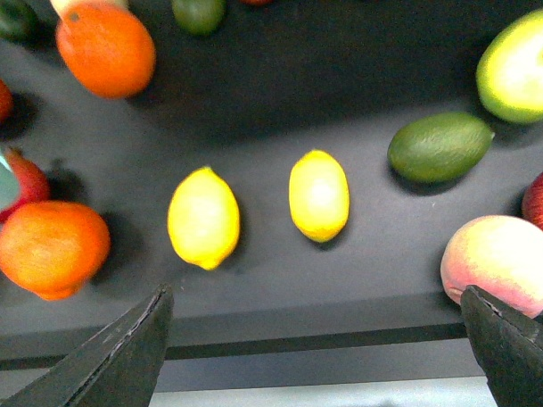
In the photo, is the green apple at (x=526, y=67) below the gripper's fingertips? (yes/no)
No.
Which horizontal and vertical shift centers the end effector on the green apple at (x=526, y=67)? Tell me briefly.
16.0 cm right and 3.8 cm up should do it.
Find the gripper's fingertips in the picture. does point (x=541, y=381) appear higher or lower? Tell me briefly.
In the picture, point (x=541, y=381) appears lower than the gripper's fingertips.
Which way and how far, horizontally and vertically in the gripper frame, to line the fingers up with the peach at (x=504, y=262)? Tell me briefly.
You'd move 12.0 cm right and 5.6 cm down.
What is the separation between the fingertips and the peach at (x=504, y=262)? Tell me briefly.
The gap is 16.0 cm.
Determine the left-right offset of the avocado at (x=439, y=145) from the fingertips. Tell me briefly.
Looks like 10.5 cm right.
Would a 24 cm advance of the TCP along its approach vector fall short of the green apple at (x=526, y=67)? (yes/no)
no
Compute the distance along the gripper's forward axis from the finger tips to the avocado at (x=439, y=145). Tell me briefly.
17.8 cm along the approach axis.
